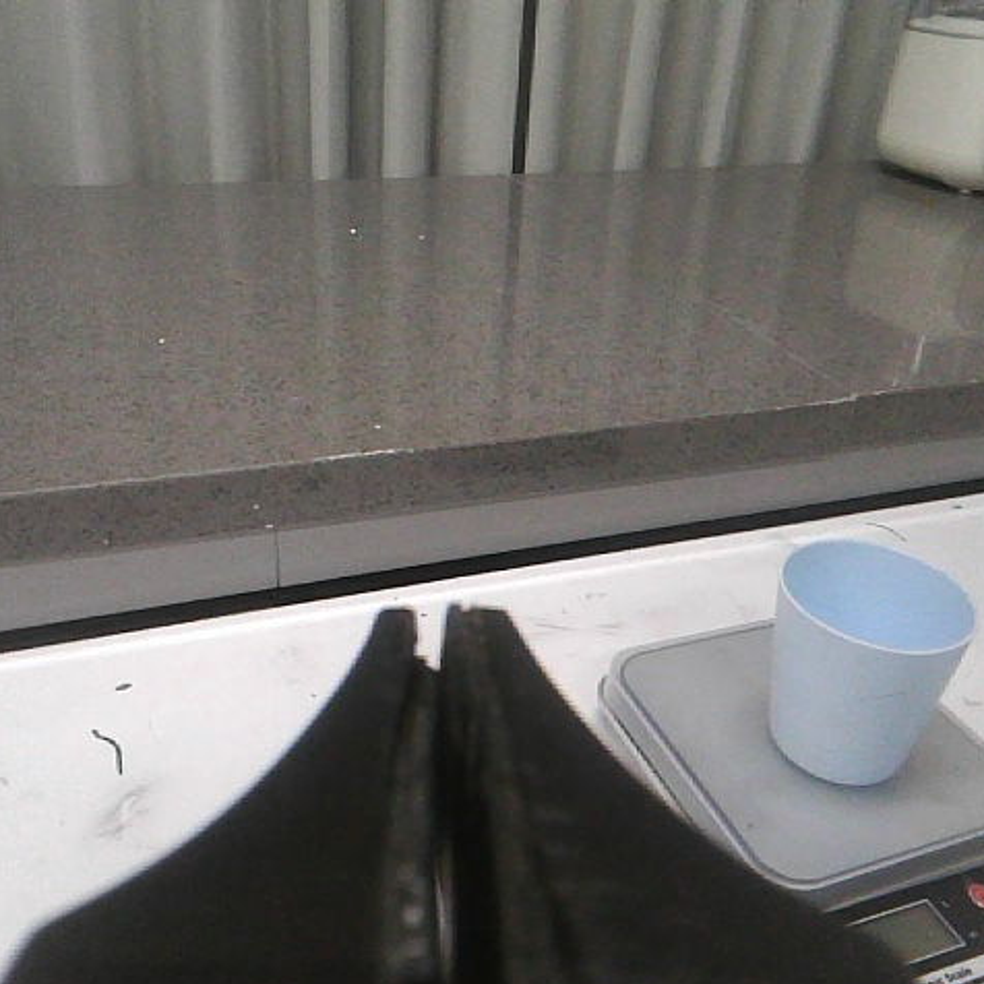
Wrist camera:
**Question:** State which way the scale at (931,858) must move sideways for it to be horizontally centred in the photo.
**Answer:** Left.

**Question:** Which direction in the image, down or up, should the scale at (931,858) be moved toward the cup?
**Answer:** Up.

